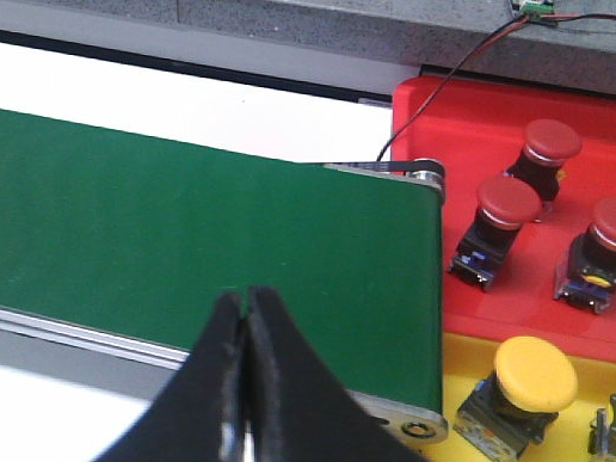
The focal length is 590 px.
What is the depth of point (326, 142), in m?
0.511
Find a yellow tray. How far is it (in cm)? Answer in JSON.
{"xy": [561, 455], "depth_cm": 32.9}
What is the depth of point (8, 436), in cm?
33.4
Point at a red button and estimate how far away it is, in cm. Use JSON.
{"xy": [550, 139], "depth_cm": 40.1}
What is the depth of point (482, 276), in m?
0.393
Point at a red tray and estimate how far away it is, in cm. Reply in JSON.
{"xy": [472, 127], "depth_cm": 52.1}
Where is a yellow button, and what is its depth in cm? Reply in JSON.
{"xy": [535, 374], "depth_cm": 28.3}
